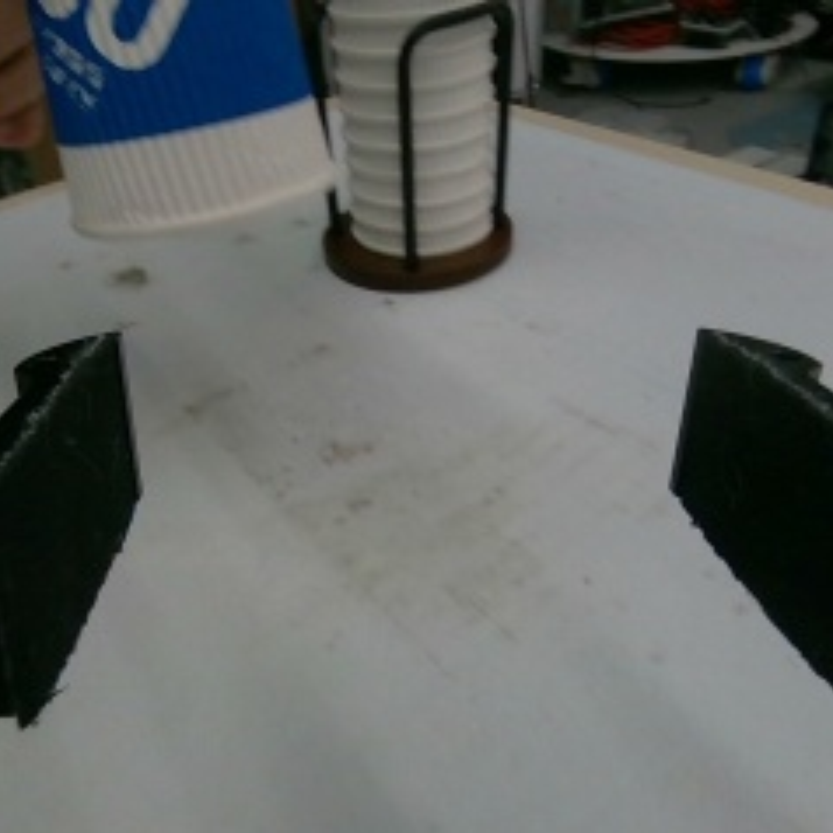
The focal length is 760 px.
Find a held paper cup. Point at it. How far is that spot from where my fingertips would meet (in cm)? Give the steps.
Where the fingertips would meet: pixel (407, 476), depth ≈ 11.2 cm
Held paper cup: pixel (183, 106), depth ≈ 18.0 cm
Ahead = object depth − fingertip depth = 18.0 − 11.2 = 6.8 cm
Right of the fingertips ≈ -4.7 cm
Down from the fingertips ≈ -8.3 cm
Distance = √(ahead² + right² + down²) = √(6.8² + (-4.7)² + (-8.3)²) = 11.7 cm
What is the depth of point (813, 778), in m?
0.186
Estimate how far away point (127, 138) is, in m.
0.183
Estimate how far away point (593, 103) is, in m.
2.570
